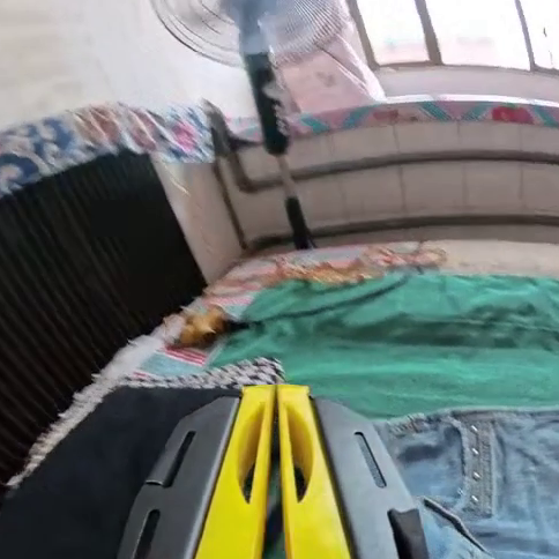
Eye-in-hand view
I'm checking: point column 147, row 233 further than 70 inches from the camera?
no
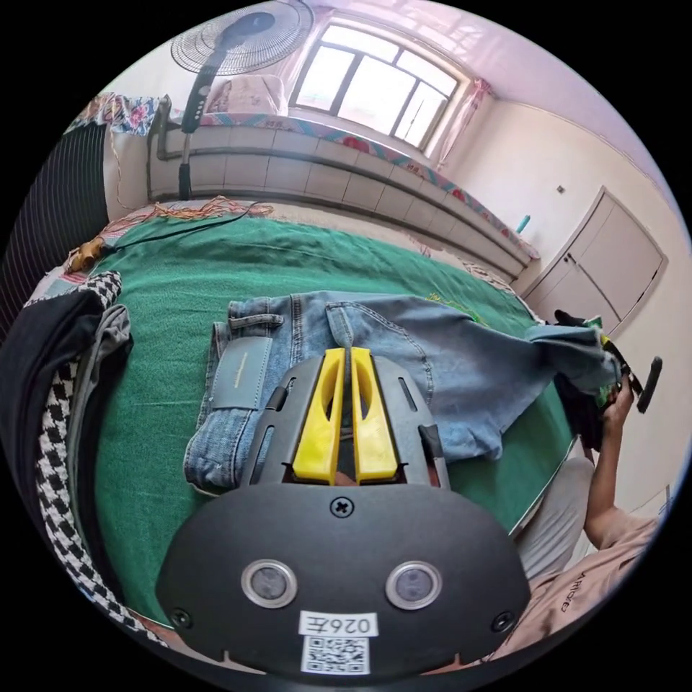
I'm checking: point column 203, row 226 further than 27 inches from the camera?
no
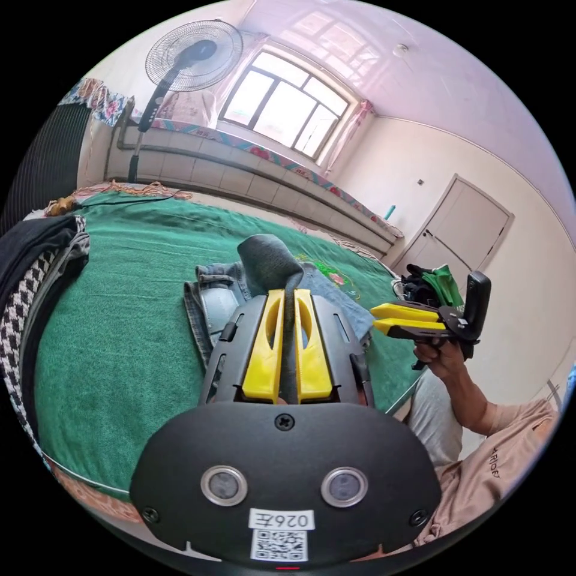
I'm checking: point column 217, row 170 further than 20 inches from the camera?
yes
